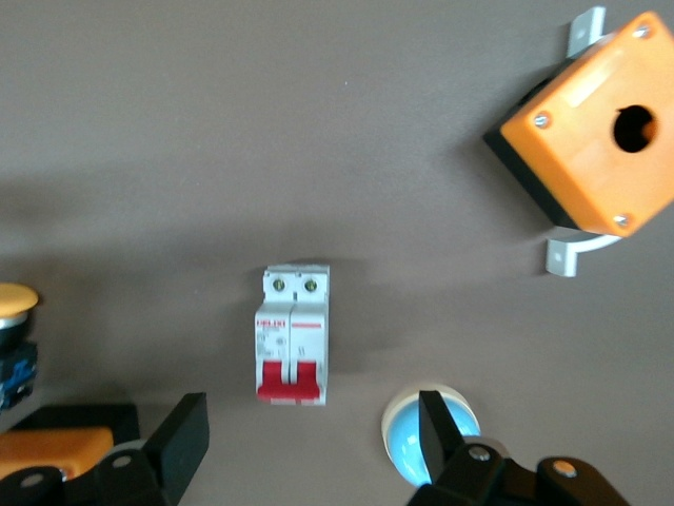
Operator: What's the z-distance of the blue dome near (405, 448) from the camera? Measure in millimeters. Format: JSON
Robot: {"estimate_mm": 247}
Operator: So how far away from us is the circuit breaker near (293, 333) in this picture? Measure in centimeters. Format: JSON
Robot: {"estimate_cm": 20.5}
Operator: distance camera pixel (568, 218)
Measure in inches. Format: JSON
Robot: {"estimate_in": 8.7}
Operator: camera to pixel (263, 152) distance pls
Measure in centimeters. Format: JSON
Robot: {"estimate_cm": 25.6}
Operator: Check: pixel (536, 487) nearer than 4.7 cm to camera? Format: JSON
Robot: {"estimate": false}
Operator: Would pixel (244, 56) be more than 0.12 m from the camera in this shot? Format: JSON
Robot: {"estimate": true}
